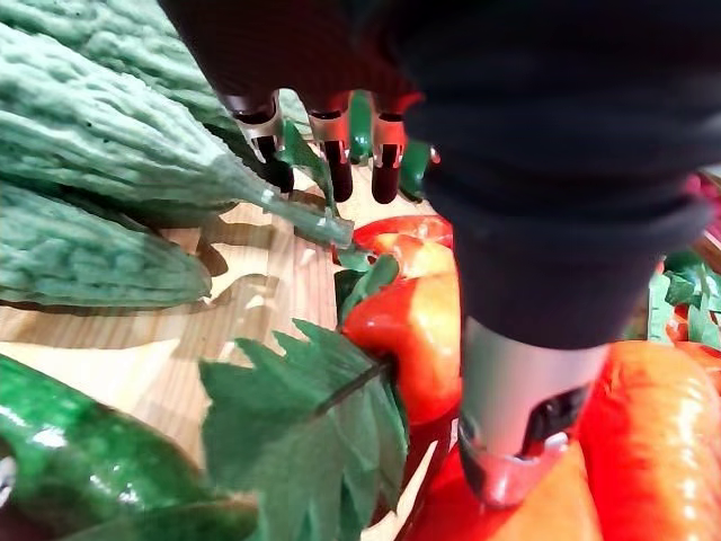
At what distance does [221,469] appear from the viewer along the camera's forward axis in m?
0.08

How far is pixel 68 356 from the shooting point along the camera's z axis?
0.362 ft

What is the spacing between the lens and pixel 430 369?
0.10 metres

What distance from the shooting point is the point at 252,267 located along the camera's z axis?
153 millimetres

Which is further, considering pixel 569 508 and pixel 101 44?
pixel 101 44

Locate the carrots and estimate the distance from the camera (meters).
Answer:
[417,326], 0.105 meters

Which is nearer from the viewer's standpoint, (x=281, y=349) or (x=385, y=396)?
(x=385, y=396)

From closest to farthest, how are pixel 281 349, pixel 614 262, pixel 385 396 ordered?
pixel 614 262
pixel 385 396
pixel 281 349

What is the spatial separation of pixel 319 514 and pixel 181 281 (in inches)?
3.51

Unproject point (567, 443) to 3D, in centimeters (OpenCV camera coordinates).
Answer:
(4.5, 3.8, 7.8)

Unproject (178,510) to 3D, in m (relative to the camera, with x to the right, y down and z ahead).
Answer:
(-0.040, 0.048, 0.070)

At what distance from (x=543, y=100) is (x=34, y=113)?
0.12m

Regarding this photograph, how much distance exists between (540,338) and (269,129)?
11.8 centimetres

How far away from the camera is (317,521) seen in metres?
0.08

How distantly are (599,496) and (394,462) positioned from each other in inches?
2.30

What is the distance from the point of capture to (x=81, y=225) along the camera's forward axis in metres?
0.10

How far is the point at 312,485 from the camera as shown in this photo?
3.26 inches

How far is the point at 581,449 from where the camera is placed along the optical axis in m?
0.10
